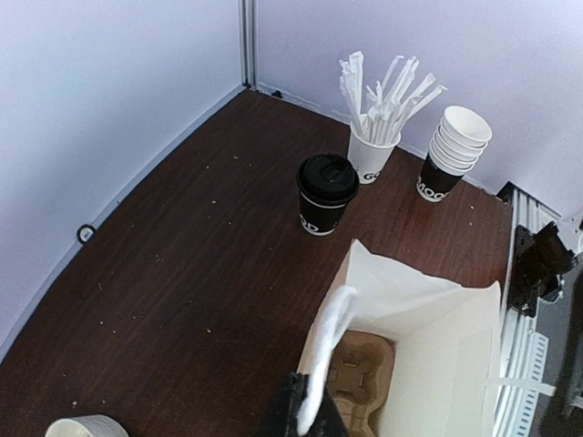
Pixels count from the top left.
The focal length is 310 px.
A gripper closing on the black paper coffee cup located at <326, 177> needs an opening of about 78 mm.
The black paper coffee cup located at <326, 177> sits 413 mm from the camera.
